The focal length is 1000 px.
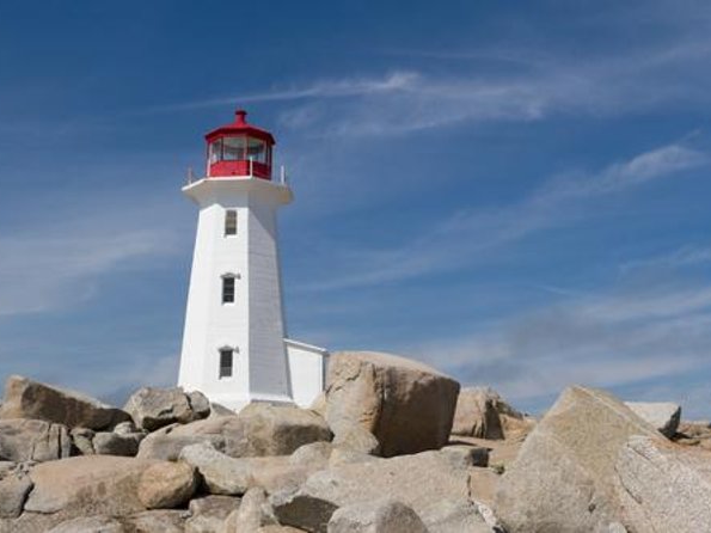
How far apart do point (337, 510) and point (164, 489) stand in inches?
148

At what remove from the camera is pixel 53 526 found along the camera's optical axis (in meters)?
12.4

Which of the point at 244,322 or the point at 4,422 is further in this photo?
the point at 244,322

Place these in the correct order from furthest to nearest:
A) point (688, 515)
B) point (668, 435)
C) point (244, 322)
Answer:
point (244, 322)
point (668, 435)
point (688, 515)

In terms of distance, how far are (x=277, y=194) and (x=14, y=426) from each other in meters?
20.0

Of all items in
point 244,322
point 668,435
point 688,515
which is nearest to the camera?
point 688,515

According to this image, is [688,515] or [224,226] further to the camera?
[224,226]

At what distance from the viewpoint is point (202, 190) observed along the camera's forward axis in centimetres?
3463

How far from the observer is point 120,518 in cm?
1238

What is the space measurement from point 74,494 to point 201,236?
22007mm

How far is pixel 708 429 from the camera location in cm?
1832

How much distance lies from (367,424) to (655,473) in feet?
19.6

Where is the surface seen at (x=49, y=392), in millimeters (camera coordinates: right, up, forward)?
(-5501, -2267, 17974)

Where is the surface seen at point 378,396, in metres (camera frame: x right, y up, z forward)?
(0.33, -1.91, 14.71)

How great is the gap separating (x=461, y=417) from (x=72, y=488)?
916 cm

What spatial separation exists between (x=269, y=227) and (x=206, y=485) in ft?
72.5

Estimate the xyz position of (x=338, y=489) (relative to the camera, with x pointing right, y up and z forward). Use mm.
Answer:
(-177, -2360, 10564)

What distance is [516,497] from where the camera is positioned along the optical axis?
10.4 meters

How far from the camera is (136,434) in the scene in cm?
1728

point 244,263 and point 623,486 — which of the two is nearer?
point 623,486

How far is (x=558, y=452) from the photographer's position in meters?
10.4

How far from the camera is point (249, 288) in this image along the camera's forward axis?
33.1 m

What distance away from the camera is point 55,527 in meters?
12.2
